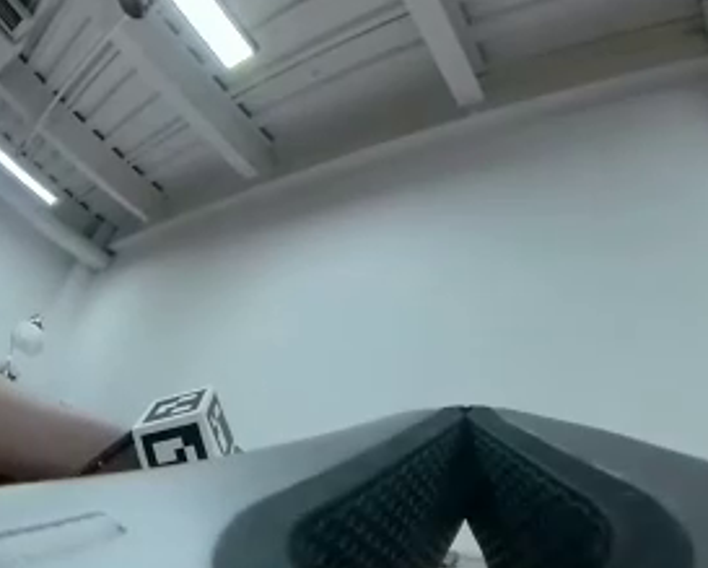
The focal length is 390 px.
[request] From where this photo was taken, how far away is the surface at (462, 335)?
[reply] 141.2 cm.
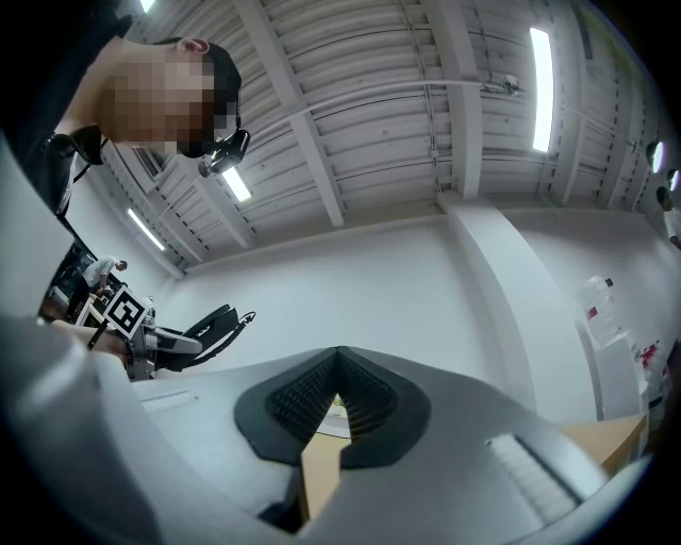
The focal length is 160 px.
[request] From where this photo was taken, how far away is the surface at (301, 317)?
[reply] 149.5 cm.
